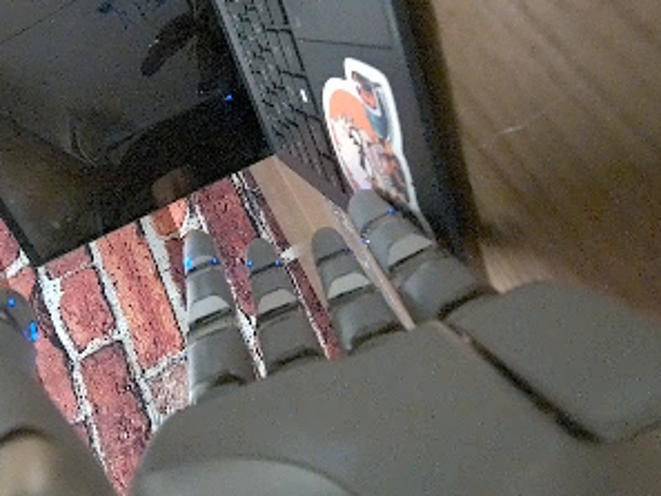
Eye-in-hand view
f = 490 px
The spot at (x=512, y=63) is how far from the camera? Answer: approx. 0.120 meters
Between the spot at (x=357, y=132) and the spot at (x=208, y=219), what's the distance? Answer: approx. 0.447 meters
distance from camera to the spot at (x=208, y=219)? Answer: approx. 0.605 meters
